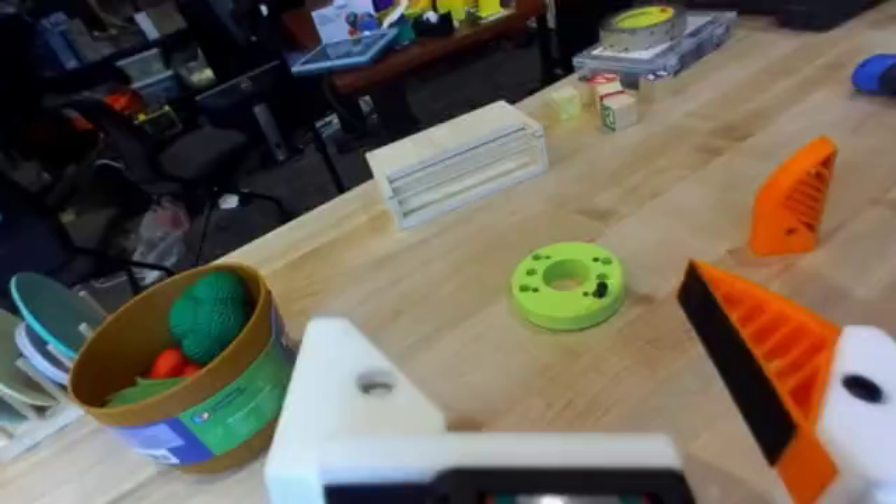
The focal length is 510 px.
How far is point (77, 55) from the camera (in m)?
3.306
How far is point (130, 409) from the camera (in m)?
0.303
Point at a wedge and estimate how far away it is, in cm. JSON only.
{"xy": [793, 196], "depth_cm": 35.7}
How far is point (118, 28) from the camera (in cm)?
335.5
